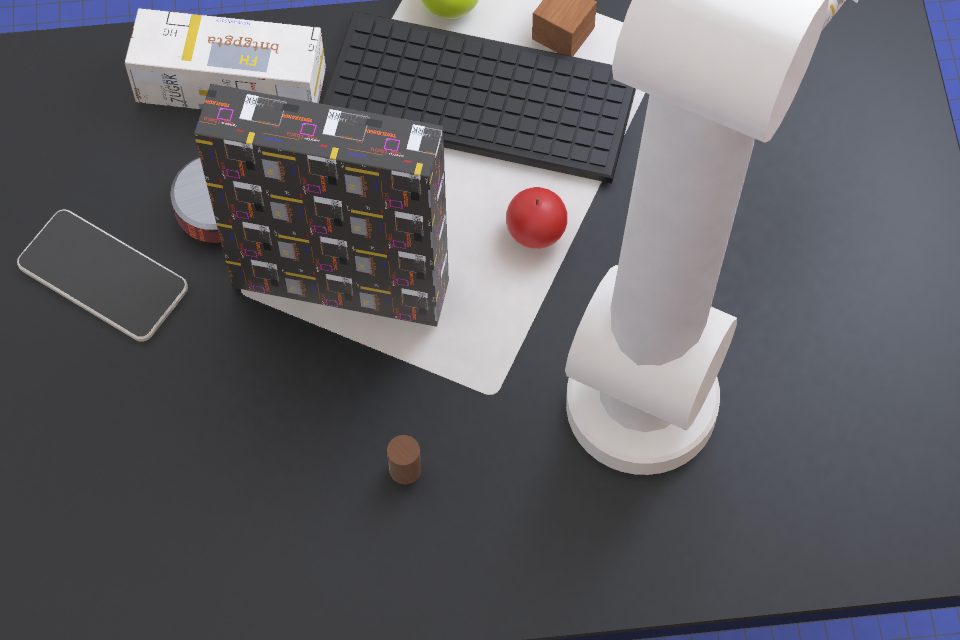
The straight-line distance between the box seen at 327,203 and the cylinder seen at 404,459 is 0.24 m.
The camera sees the box seen at 327,203 at a depth of 1.73 m.
Comparing point 711,149 and the cylinder seen at 404,459, the smaller distance from the camera belongs to point 711,149.
The segment joining the block seen at 563,24 and point 281,186 has a length of 0.42 m.
The segment joining point 845,508 and point 392,19 has a length of 0.68 m.
